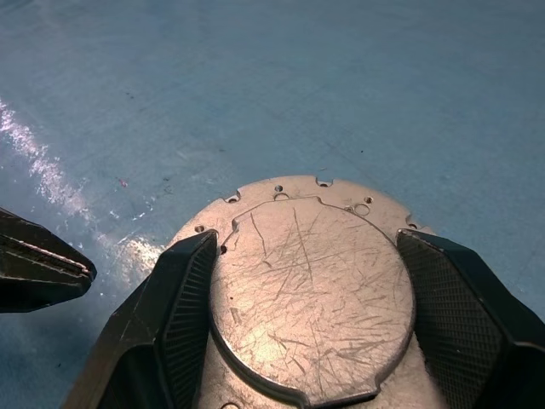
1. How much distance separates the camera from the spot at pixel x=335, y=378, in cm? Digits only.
7.3
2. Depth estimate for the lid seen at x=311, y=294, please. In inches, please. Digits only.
3.4
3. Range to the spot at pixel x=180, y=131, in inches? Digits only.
8.7
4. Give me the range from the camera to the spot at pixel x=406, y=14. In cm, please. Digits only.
31.3
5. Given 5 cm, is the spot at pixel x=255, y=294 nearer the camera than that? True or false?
False.
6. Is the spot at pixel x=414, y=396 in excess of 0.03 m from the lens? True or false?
True.
